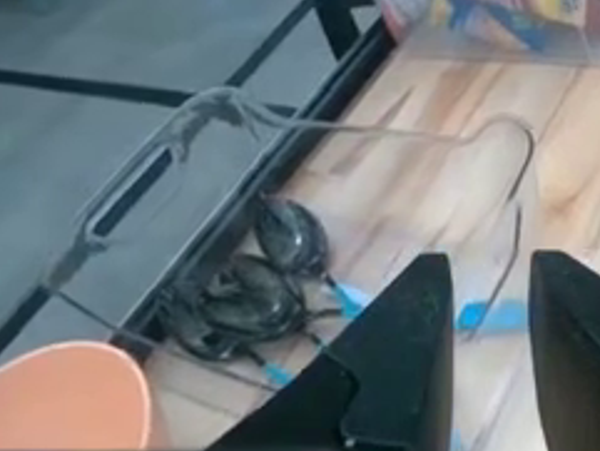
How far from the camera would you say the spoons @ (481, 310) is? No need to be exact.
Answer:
Around 0.45 meters.
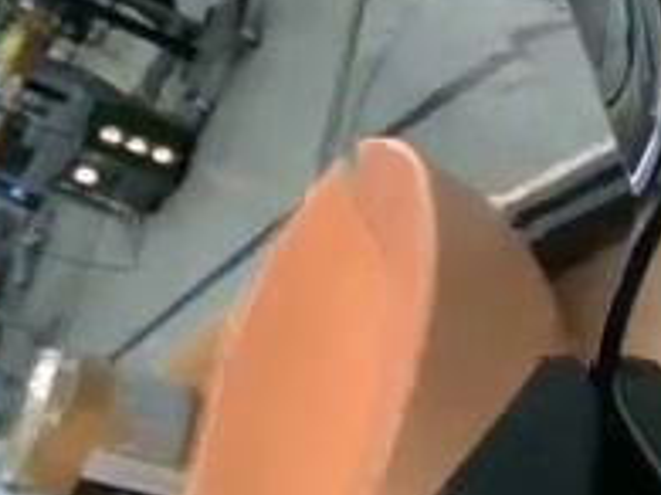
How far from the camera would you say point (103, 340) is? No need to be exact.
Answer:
Around 5.25 meters.
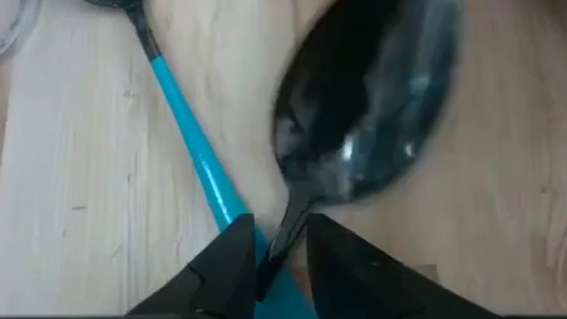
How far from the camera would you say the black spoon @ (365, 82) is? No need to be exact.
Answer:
Around 0.09 meters.
